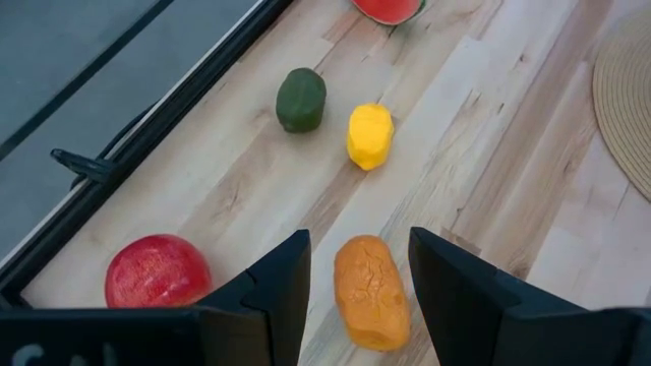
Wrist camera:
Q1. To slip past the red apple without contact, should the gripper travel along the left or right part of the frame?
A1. Right

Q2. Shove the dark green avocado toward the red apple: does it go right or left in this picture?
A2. Left

